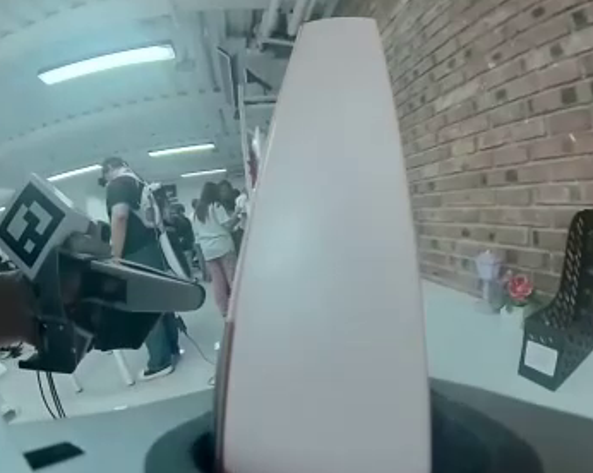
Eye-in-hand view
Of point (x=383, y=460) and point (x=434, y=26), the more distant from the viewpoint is point (x=434, y=26).
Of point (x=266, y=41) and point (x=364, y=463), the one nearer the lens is point (x=364, y=463).
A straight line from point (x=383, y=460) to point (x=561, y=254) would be 72.8 centimeters long.
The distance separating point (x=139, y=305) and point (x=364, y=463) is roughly 21.3 centimeters.
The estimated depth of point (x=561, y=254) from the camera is 43.5 centimeters.
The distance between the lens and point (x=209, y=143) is 438.8 centimeters.
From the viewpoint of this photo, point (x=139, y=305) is 20.6 centimeters away.
